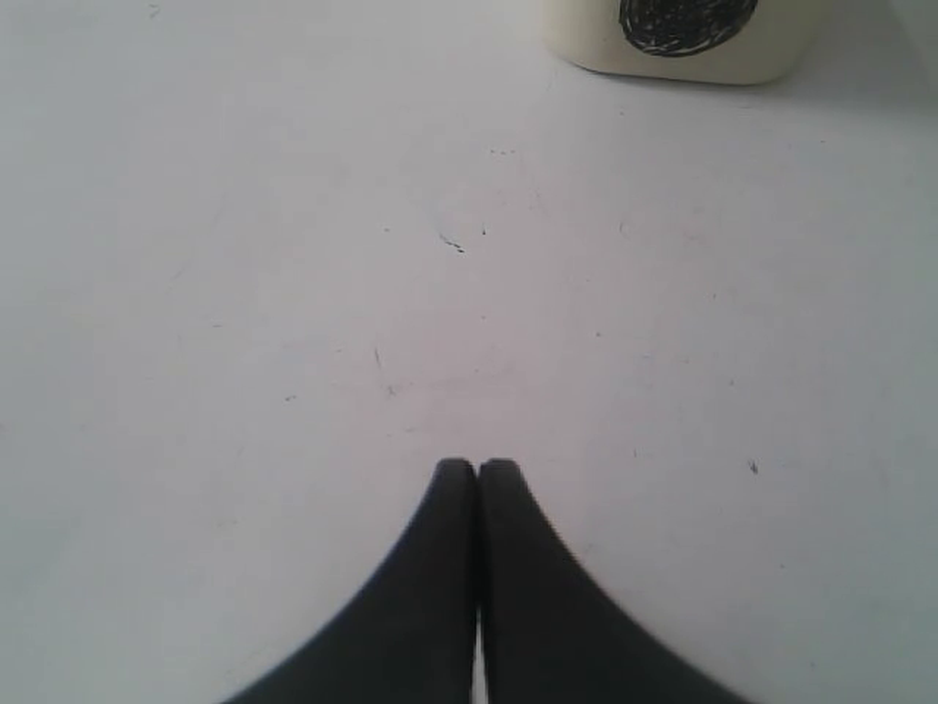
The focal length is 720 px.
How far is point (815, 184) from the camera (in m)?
0.357
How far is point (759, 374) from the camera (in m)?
0.276
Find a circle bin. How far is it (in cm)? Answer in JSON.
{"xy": [682, 35], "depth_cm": 37.8}
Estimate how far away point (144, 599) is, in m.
0.208
